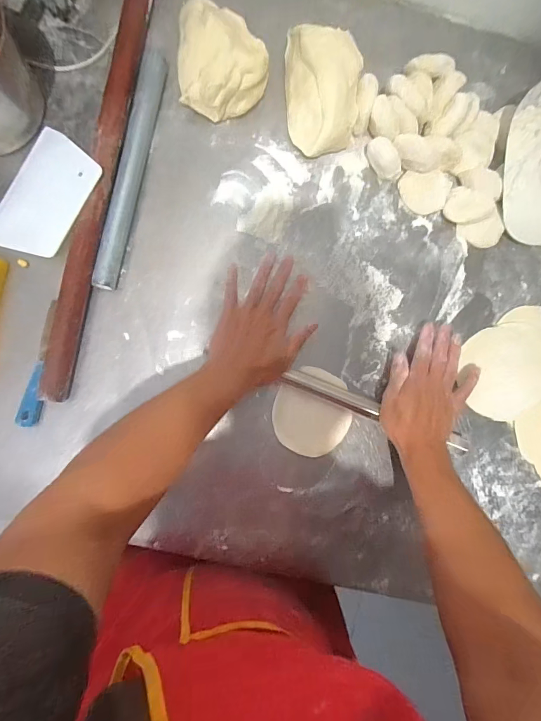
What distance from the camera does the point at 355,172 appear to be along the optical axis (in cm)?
50.1

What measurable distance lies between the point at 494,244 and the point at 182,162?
417 millimetres

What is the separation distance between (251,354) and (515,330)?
35.9 centimetres

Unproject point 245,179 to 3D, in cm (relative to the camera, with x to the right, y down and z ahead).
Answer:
(-3.2, -23.1, 48.3)

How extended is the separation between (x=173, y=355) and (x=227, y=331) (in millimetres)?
83

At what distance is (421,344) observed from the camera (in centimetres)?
47.3

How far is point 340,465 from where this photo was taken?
47.8cm

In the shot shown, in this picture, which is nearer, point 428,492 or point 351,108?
point 428,492

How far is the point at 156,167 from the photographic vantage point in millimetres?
468

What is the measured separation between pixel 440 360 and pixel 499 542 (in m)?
0.205

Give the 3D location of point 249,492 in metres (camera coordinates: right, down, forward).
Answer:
(-0.025, 0.163, 0.468)

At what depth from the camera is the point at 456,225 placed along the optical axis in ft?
1.654

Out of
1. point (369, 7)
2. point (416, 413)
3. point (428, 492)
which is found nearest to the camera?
point (428, 492)

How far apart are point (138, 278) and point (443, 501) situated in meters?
0.422

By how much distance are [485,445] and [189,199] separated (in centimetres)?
49.5

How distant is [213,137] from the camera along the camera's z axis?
1.583 ft

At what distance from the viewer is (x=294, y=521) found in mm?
470

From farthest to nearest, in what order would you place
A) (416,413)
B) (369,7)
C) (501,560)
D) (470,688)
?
1. (369,7)
2. (416,413)
3. (501,560)
4. (470,688)

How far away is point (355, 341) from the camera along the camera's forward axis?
19.46 inches

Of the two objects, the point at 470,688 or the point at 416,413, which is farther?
the point at 416,413

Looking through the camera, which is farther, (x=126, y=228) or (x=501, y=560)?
(x=126, y=228)

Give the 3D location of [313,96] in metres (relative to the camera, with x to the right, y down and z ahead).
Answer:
(0.052, -0.314, 0.451)

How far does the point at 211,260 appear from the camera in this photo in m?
0.476
